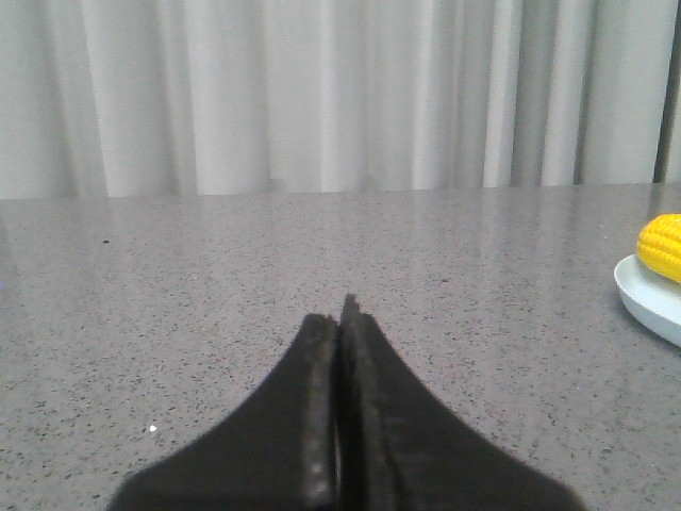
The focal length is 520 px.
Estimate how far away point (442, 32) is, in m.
0.69
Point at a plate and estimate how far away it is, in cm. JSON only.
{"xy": [653, 287], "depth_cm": 39.5}
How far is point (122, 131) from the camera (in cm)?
72.6
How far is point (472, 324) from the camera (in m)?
0.36
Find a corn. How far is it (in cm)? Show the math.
Position in the image: (658, 250)
Opposite edges: (659, 216), (659, 273)
Size in pixels = 273 − 216 = 57 px
Actual size ≈ 4.4 cm
Distance = focal length × actual size / size in pixels = 520 × 4.4 / 57 = 40.1 cm
